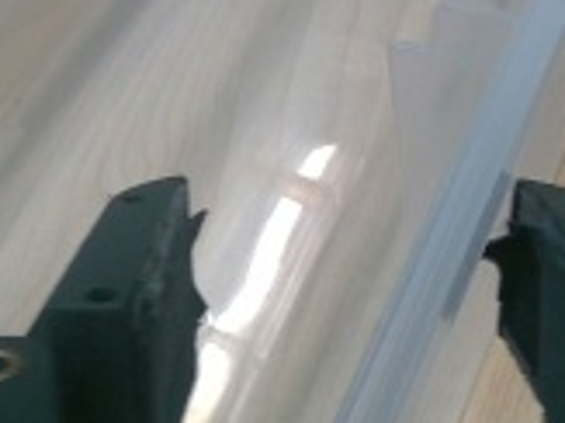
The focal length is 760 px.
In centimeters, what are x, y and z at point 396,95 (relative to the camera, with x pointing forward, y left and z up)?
(22.1, -3.3, 3.4)

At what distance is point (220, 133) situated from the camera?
23.1cm

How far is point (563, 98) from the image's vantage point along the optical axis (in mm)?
213

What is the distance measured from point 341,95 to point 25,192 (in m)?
0.101

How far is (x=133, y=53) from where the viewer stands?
0.258 meters

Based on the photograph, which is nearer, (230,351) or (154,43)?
(230,351)

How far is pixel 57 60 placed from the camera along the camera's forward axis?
10.42 inches

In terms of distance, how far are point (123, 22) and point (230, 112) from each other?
64mm

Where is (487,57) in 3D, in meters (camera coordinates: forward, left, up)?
(0.222, -0.060, 0.045)

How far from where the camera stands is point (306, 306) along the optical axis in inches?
7.54

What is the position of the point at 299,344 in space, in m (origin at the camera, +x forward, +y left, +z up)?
(0.186, -0.004, -0.033)

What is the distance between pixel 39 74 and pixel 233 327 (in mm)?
125

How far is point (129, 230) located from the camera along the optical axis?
98 mm

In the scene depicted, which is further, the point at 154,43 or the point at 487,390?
the point at 154,43

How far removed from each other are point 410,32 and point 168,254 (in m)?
0.166

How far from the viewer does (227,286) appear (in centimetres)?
19.9

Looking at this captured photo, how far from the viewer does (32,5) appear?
285 millimetres

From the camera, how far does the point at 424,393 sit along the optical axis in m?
0.172

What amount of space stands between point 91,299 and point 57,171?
16.0 centimetres
